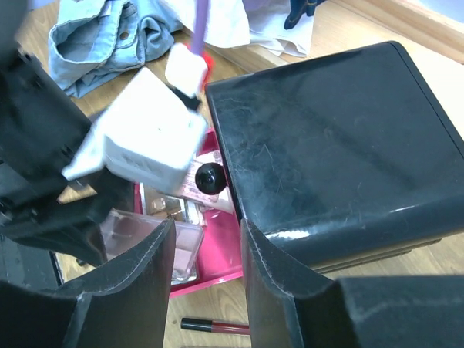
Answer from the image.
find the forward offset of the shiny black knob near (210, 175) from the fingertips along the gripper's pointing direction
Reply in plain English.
The forward offset of the shiny black knob near (210, 175) from the gripper's fingertips along the gripper's pointing direction is 0.102 metres.
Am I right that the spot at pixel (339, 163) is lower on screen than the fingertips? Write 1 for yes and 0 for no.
0.
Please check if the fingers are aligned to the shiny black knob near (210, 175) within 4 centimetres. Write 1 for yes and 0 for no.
0
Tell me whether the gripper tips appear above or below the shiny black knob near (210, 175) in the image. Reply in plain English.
In the image, the gripper tips are below the shiny black knob near (210, 175).
